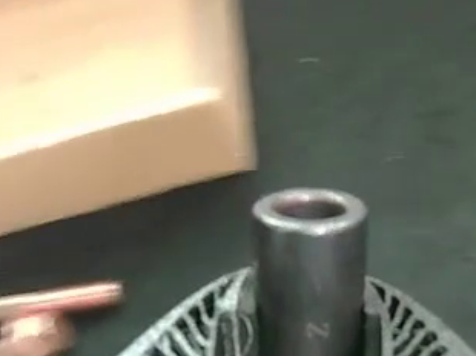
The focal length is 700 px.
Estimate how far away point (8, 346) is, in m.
0.231
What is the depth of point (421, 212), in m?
0.243
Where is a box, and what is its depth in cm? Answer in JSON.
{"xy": [40, 86], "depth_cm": 33.3}
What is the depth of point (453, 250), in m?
0.231
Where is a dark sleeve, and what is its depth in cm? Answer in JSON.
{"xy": [312, 270], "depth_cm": 11.3}
